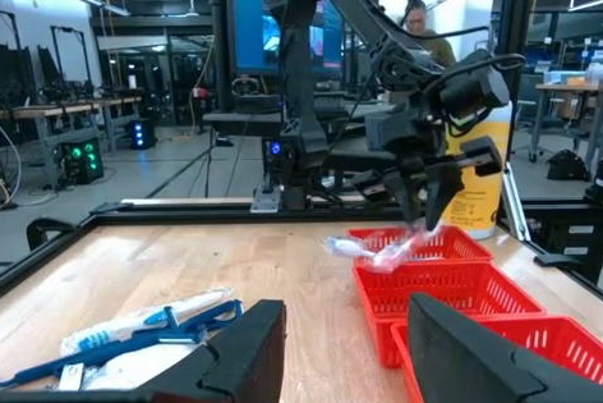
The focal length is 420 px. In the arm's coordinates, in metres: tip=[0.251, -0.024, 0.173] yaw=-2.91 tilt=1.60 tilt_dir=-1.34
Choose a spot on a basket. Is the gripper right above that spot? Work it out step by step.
Basket: pixel (469, 285)
Where the gripper would land: below the image
Gap right in the image ≈ 0.166 m
Gap up in the image ≈ 0.320 m
Image right, in the arm's axes = (cos(yaw), sin(yaw)) = (cos(-2.91), sin(-2.91)) = (-0.973, -0.230)
Image up, in the arm's axes = (-sin(yaw), cos(yaw)) = (0.230, -0.973)
Move = gap right * image right + gap up * image up = 0.166 * (-0.973, -0.230) + 0.320 * (0.230, -0.973) = (-0.088, -0.350) m
New position = tip + move = (0.251, -0.024) + (-0.088, -0.350) = (0.163, -0.374) m
Length of the move = sqrt((-0.088)^2 + (-0.350)^2) = 0.361 m
Lined up (within 0.02 m)? 0.361 >= 0.02, so no
